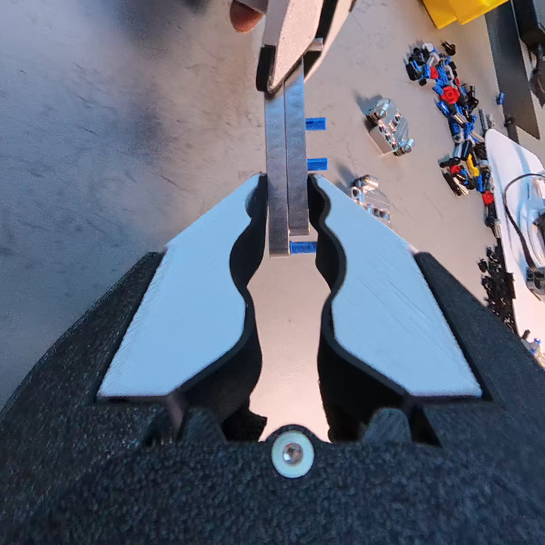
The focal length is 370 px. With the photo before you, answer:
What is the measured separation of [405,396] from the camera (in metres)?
0.066

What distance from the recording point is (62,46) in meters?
0.135

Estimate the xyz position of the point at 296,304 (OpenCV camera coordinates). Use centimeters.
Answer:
(1.3, 1.4, 19.1)

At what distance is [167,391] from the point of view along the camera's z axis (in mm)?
69

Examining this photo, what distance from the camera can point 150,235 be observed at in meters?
0.150

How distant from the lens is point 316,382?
0.193 meters

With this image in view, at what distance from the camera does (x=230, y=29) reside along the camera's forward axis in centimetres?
18.2

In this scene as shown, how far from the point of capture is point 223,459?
5.6 cm

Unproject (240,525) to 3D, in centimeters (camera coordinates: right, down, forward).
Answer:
(-0.4, 3.0, 5.1)

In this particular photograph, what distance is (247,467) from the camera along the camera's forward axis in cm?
5.5

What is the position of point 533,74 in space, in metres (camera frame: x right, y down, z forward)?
(0.389, -0.296, 0.486)

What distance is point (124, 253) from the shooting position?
14.4 cm
